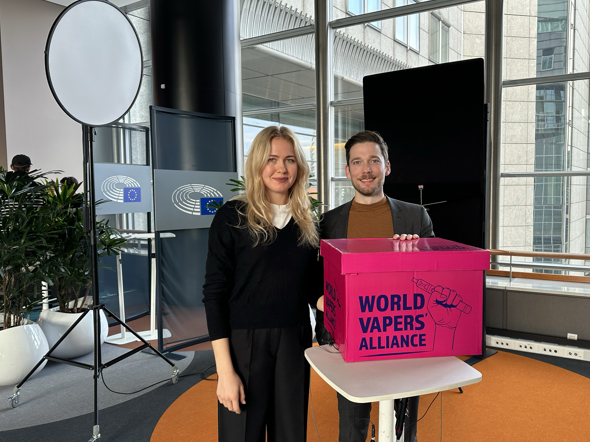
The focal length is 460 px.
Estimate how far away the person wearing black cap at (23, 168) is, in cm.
427.0
